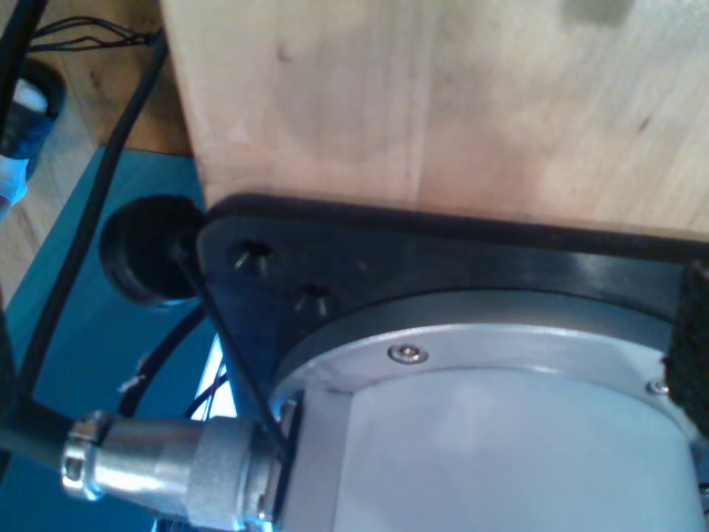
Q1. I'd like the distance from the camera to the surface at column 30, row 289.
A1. 89.6 centimetres

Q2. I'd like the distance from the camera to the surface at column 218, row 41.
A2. 10.1 centimetres

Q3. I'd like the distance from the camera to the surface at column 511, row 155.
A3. 10.9 centimetres

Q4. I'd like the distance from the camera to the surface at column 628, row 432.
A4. 12.9 centimetres

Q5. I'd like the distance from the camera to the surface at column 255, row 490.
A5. 13.7 centimetres

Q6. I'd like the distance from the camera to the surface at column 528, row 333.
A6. 12.1 centimetres

